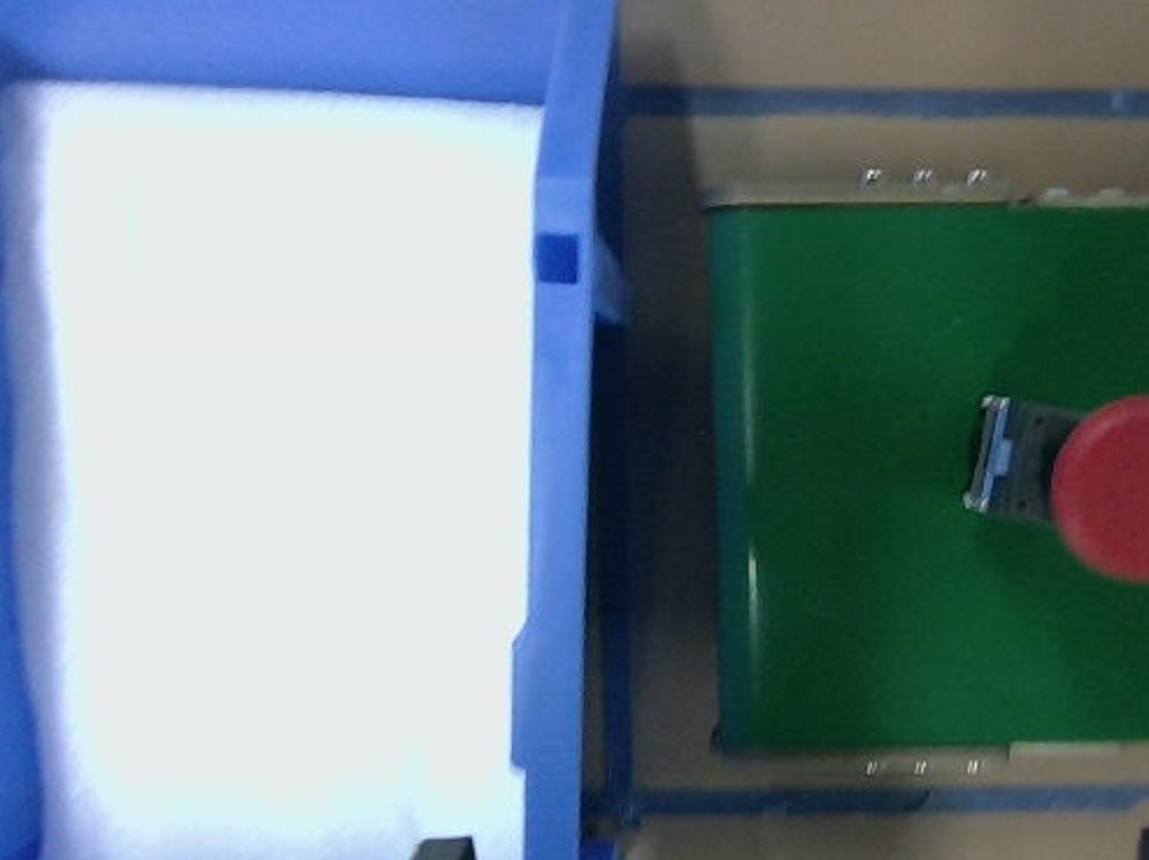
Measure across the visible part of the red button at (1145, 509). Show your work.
Actual span ≈ 4.4 cm
Endpoints: (1145, 396), (1145, 582)
Span in pixels = 582 - 396 = 186 px
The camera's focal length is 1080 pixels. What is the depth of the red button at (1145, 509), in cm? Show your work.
Distance from the camera = focal length × actual span / span in pixels = 1080 × 4.4 / 186 = 25.5 cm
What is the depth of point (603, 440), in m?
0.357
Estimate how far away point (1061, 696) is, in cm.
29.5
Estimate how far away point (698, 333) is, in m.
0.356
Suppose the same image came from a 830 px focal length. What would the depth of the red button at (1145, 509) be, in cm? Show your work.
Distance from the camera = focal length × actual span / span in pixels = 830 × 4.4 / 186 = 19.6 cm
